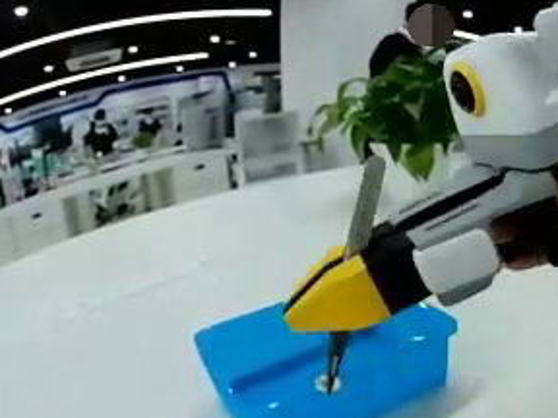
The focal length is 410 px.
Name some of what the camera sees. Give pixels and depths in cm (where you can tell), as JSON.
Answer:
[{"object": "small silvery washer", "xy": [326, 384]}, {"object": "grey tweezers", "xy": [357, 237], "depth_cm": 18.3}]

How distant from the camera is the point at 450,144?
0.730 meters

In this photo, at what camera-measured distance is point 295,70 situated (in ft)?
12.553

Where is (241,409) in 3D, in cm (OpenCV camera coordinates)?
(-2.7, 10.8, 21.0)

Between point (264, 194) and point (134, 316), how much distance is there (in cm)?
65.3

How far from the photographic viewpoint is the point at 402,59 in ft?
2.598

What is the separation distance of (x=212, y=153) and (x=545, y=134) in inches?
113.61

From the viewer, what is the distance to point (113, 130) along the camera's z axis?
4989 millimetres

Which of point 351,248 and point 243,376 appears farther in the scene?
point 243,376

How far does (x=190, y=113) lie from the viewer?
11.366 ft

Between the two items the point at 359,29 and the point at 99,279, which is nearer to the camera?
the point at 99,279

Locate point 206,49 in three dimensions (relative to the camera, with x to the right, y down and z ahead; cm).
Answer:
(-109.8, -212.1, 518.0)

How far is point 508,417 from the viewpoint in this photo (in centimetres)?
21.6

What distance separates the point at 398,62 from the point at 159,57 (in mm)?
4971

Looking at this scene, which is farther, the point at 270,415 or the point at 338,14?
the point at 338,14

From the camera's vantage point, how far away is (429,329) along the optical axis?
0.932 feet

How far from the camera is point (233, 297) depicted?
0.492m

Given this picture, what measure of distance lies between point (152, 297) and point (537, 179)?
49.8 centimetres
